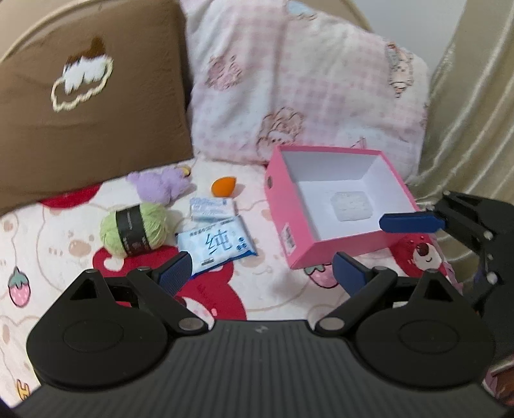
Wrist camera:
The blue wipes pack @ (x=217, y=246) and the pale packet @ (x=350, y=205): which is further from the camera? pale packet
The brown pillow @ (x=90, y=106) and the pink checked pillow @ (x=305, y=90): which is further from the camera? pink checked pillow
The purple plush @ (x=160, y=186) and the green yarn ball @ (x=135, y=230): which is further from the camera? purple plush
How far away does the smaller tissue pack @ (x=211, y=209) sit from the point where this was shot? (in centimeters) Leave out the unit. 43.9
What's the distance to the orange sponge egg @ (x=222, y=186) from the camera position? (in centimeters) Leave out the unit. 45.9
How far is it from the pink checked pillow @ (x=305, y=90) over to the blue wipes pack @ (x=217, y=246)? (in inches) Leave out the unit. 14.3
